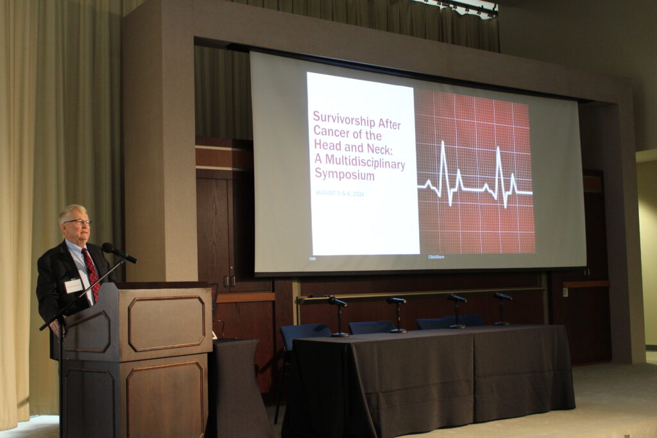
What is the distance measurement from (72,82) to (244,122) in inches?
73.0

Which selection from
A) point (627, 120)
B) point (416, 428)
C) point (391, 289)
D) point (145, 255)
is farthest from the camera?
point (627, 120)

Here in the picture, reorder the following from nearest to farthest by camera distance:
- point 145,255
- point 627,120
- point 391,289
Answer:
point 145,255 < point 391,289 < point 627,120

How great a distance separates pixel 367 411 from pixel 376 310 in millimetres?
2669

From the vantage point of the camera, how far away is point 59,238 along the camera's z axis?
19.5 feet

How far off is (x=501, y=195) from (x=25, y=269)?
4886 millimetres

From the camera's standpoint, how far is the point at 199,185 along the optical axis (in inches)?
238

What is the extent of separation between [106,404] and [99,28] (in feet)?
13.4

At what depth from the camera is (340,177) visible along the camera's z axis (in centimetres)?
655

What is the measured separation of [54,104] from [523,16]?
6.67 meters

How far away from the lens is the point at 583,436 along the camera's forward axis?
14.5 ft

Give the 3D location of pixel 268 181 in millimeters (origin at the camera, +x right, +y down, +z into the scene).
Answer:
(-529, -328, 6141)

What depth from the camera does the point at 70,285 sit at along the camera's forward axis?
12.2ft

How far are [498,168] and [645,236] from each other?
3.88m

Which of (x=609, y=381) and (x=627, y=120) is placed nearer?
(x=609, y=381)

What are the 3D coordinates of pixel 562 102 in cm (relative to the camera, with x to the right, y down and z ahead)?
(282, -141, 839)

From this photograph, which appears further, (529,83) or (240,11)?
(529,83)

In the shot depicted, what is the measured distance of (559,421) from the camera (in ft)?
16.2

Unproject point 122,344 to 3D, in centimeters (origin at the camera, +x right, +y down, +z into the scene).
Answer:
(-101, 62, 341)

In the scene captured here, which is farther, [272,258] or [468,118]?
[468,118]

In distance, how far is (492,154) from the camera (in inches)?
303

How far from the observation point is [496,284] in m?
7.82

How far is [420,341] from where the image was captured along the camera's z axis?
476 cm
